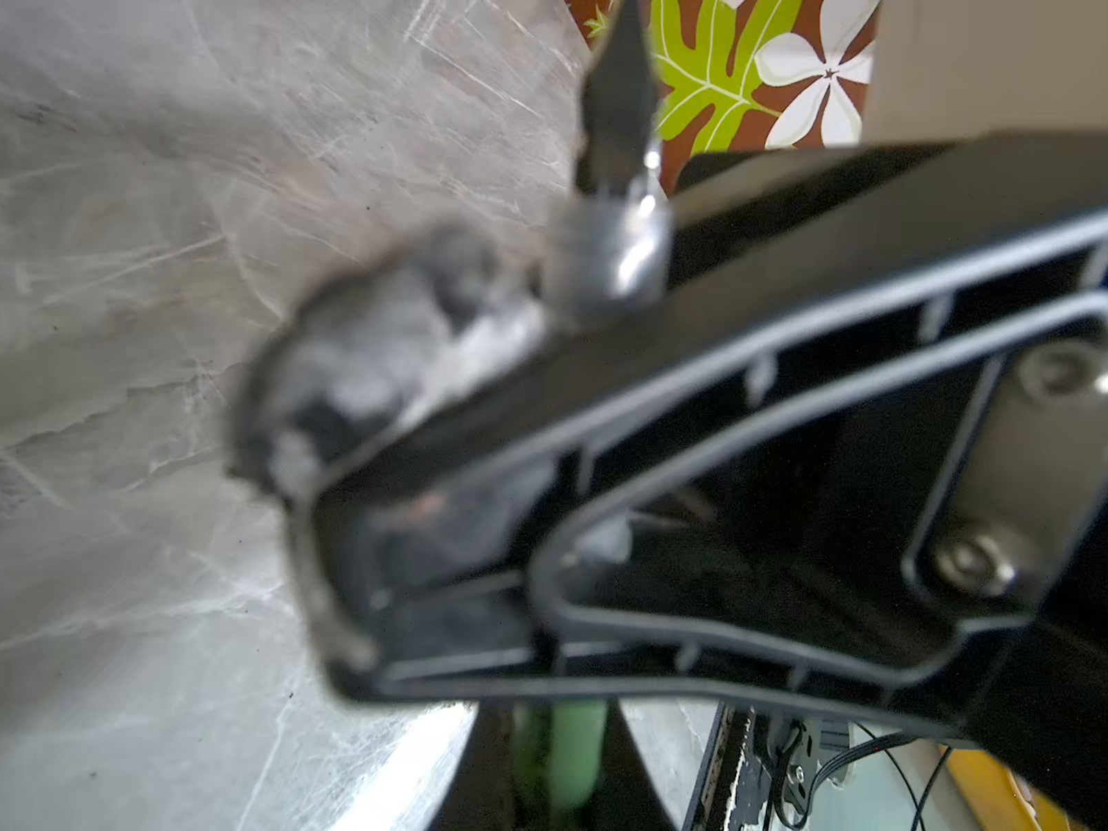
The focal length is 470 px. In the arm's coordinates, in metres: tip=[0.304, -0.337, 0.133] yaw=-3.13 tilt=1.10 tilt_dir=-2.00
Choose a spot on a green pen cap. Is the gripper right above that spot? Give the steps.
Green pen cap: at (570, 748)
Spot straight below the gripper: (540, 680)
Error right in the picture ≈ -0.016 m (measured parallel to the ground, though from here the point appears right of the landing spot)
Error up in the picture ≈ -0.007 m
Picture right, in the arm's axes = (cos(yaw), sin(yaw)) = (cos(-3.13), sin(-3.13)) = (-1.000, -0.012)
Picture up, in the arm's axes = (-sin(yaw), cos(yaw)) = (0.012, -1.000)
Move = error right × picture right + error up × picture up = -0.016 × (-1.000, -0.012) + (-0.007) × (0.012, -1.000) = (0.016, 0.007) m
New position = tip + move = (0.304, -0.337) + (0.016, 0.007) = (0.320, -0.330) m
Distance to move = √(0.016² + 0.007²) = 0.017 m
Lined up (within 0.02 m)? 0.017 < 0.02, so yes
